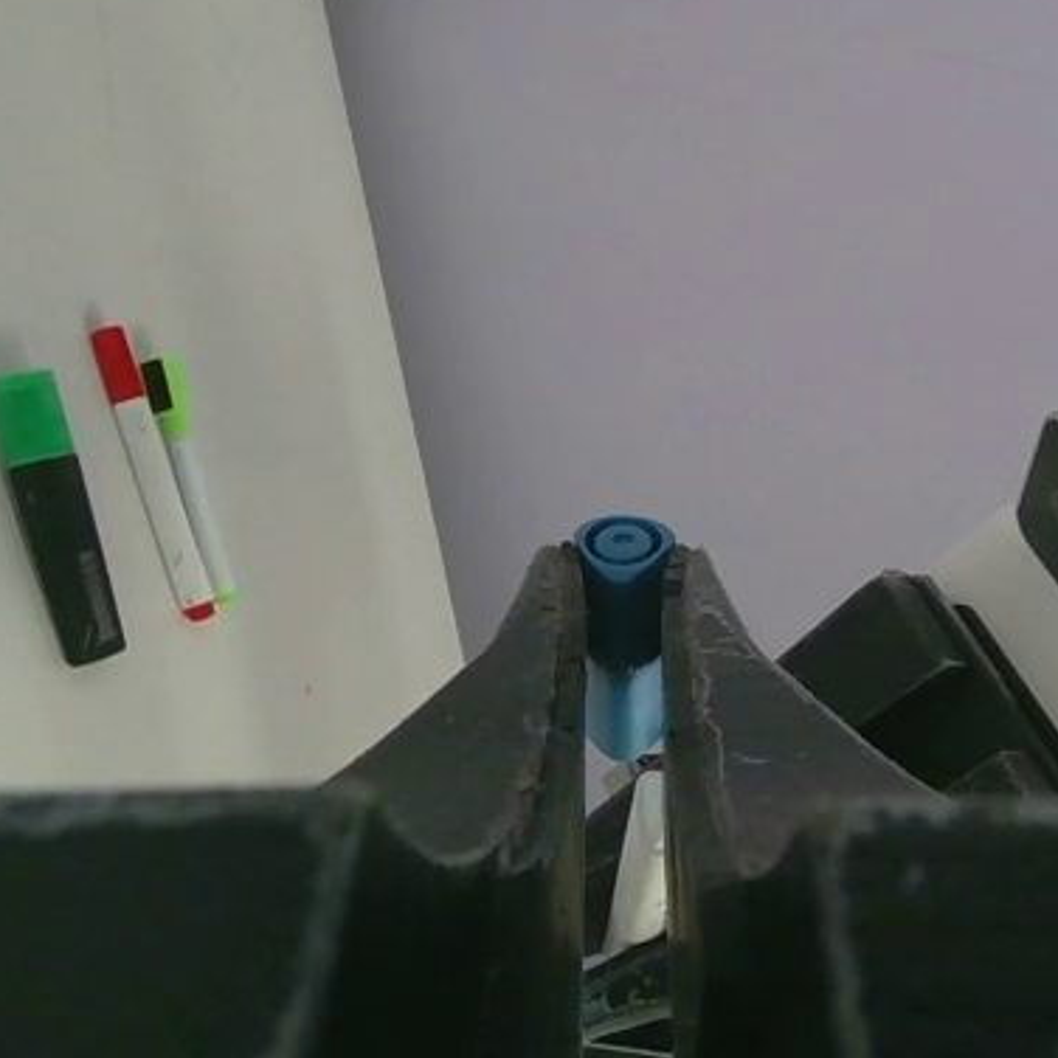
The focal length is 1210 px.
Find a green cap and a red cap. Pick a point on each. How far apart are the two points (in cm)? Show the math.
Green cap: at (26, 403), depth ~ 41.8 cm
Red cap: at (116, 367), depth ~ 47.7 cm
Gap across the image ~ 1.7 cm
Depth gap = 47.7 - 41.8 = 5.9 cm
Total distance = sqrt(gap across the image**2 + depth gap**2) = sqrt(1.7**2 + 5.9**2) = 6.1 cm
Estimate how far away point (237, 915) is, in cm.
3.2
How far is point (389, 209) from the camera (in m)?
0.80
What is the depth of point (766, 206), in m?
0.73
